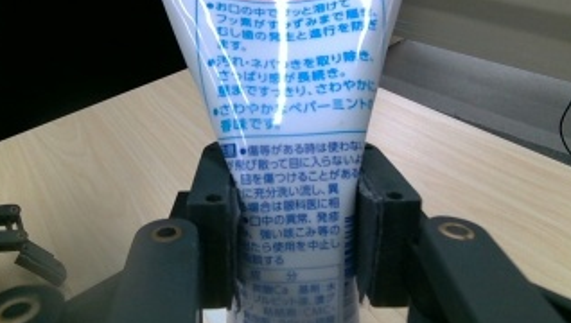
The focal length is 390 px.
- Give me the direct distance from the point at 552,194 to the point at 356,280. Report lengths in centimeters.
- 33.5 cm
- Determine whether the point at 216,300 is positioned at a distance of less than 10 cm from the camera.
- yes
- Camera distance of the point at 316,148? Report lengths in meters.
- 0.084 m
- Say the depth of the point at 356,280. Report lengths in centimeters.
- 9.3 cm
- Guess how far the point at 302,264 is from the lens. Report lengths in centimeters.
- 8.8 cm
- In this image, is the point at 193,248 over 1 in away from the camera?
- yes
